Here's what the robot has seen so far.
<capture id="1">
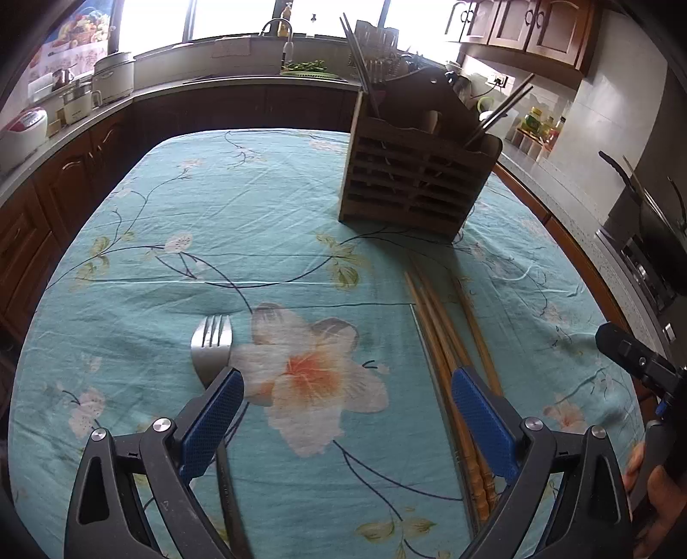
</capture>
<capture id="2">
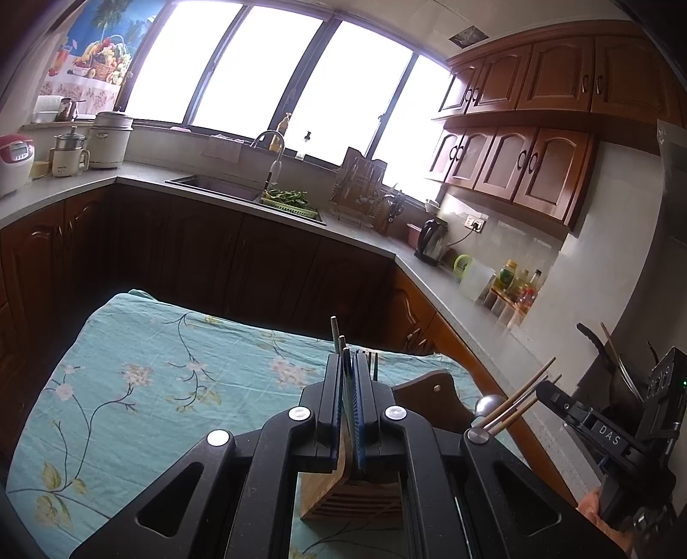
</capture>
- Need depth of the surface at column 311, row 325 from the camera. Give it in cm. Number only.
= 126.9
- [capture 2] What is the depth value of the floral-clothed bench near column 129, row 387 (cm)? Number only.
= 21.4
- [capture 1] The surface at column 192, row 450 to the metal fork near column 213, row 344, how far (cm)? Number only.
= 10.5
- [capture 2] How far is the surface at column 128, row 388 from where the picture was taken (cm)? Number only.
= 21.1
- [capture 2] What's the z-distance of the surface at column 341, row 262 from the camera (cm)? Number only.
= 113.5
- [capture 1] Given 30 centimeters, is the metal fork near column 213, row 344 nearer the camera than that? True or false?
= True.
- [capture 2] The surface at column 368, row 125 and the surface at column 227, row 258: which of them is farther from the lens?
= surface at column 368, row 125
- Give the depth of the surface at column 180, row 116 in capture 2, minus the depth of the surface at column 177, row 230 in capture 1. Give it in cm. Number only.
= 96.9
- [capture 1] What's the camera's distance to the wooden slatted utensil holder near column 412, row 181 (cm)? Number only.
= 24.8
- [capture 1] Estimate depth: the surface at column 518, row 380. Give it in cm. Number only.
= 19.6
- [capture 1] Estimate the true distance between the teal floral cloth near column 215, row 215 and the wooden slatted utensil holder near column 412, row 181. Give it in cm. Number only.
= 20.9
